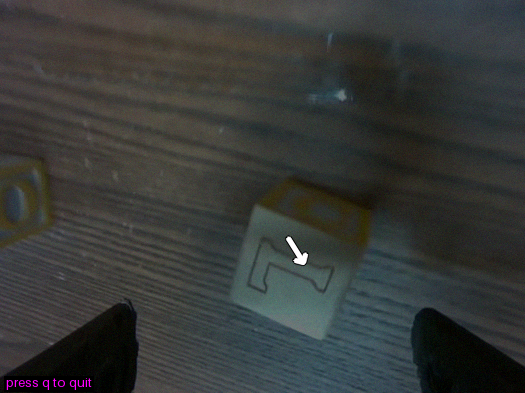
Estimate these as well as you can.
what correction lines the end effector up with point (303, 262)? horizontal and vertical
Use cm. right 0.5, then up 1.8
